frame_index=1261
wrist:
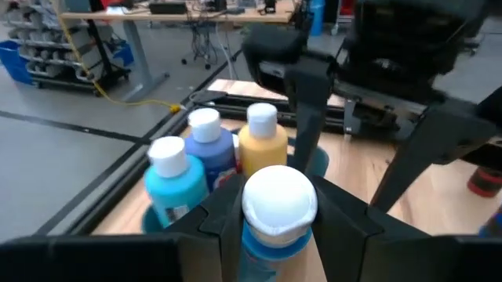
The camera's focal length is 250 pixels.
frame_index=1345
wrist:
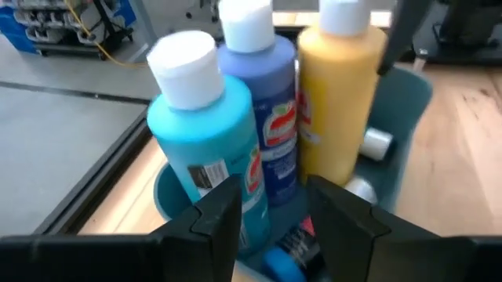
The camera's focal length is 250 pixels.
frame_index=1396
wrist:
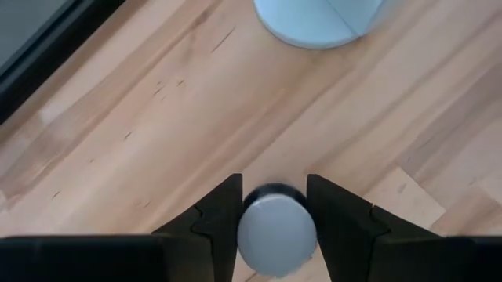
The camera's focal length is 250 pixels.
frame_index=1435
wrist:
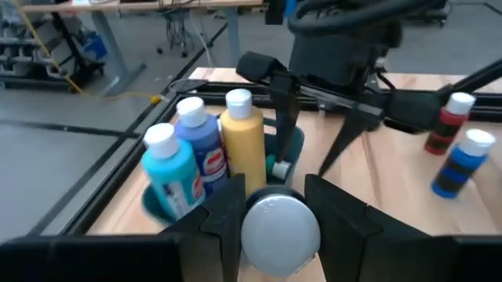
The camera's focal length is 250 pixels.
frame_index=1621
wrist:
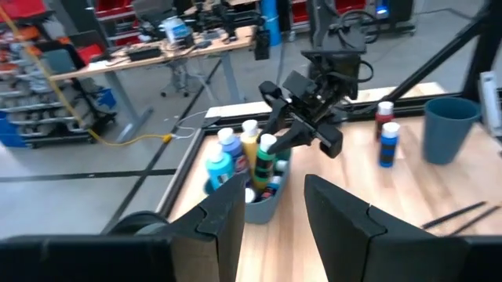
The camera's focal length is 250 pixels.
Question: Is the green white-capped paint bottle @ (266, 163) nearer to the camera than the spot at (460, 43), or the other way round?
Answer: the green white-capped paint bottle @ (266, 163)

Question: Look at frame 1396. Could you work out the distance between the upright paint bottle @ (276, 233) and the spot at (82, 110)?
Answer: Best guess: 0.20 m.

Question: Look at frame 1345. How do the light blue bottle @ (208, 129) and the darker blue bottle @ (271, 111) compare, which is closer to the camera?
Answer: It looks like the light blue bottle is nearer.

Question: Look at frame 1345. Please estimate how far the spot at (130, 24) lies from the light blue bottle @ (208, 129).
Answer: Roughly 3.27 m in a straight line.

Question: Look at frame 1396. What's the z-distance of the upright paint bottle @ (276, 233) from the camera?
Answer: Maybe 0.08 m.

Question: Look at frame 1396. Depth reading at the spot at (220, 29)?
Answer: Roughly 0.20 m.

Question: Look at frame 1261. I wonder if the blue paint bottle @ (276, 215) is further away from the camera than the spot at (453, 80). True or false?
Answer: False

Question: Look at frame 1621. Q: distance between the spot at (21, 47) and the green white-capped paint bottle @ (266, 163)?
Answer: ~2.74 m

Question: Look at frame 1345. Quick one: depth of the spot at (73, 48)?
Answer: Looks like 2.40 m.

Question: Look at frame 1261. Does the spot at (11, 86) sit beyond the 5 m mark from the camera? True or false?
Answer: False

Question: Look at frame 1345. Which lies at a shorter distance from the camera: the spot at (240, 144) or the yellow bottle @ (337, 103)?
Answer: The spot at (240, 144), I think.

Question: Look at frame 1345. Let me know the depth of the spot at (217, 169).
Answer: It's 0.12 m away.

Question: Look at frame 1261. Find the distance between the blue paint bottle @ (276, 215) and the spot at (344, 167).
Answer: roughly 0.35 m

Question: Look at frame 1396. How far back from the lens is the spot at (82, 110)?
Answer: 0.21 m, roughly.

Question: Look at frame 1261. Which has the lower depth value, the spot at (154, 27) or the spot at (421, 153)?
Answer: The spot at (421, 153), I think.

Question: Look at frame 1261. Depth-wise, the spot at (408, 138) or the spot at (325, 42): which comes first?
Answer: The spot at (408, 138), it seems.

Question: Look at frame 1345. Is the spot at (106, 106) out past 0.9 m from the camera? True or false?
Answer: True

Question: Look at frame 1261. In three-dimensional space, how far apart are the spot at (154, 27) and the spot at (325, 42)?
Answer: The distance is about 2.93 m.

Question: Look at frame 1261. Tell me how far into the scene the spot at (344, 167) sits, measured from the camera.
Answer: Maybe 0.41 m.

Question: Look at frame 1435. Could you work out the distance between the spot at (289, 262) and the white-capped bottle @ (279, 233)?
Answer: About 0.01 m.

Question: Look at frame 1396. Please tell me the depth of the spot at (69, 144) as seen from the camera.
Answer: 0.21 m, roughly.

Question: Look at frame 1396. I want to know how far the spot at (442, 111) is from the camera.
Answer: That's 0.17 m.

